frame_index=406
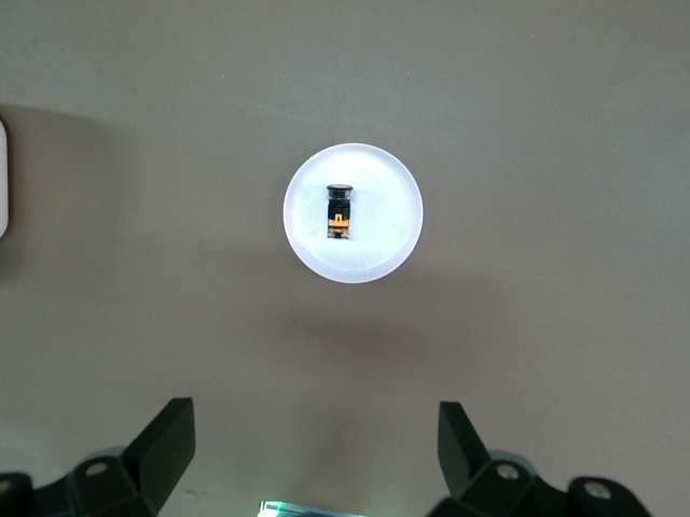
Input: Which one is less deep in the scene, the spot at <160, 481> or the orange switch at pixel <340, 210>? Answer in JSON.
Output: {"answer": "spot at <160, 481>"}
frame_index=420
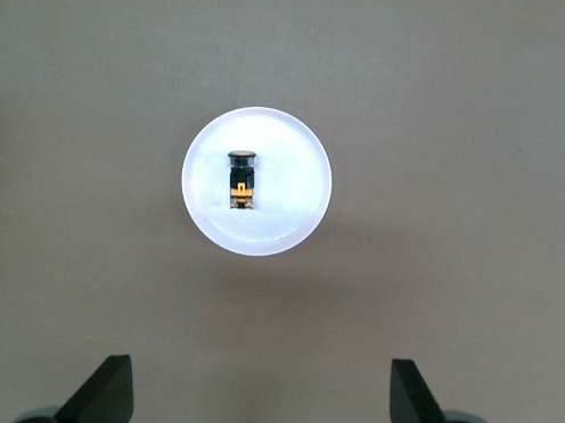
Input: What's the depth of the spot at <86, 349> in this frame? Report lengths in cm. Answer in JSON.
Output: {"answer_cm": 59.8}
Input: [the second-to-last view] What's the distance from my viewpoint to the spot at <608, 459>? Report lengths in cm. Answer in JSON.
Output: {"answer_cm": 62.3}
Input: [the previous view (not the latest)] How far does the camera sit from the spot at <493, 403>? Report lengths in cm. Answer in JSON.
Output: {"answer_cm": 61.3}
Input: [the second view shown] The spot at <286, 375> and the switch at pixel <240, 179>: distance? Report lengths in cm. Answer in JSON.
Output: {"answer_cm": 28.4}
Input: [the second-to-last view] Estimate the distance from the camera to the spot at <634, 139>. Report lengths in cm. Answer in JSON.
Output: {"answer_cm": 54.1}
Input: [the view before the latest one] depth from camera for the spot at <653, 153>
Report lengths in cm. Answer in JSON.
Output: {"answer_cm": 54.4}
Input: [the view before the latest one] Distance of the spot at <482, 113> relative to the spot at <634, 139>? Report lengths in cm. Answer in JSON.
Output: {"answer_cm": 20.3}
